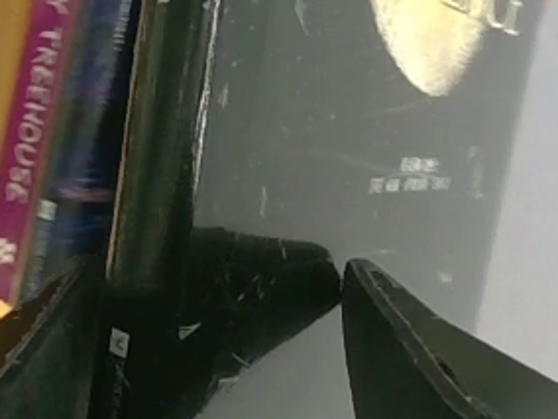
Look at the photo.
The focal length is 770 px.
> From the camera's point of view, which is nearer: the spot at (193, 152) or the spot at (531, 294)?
the spot at (193, 152)
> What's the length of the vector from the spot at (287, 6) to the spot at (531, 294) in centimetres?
29.4 centimeters
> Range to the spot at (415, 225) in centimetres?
18.6 centimeters
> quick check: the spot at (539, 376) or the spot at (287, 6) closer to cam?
the spot at (539, 376)
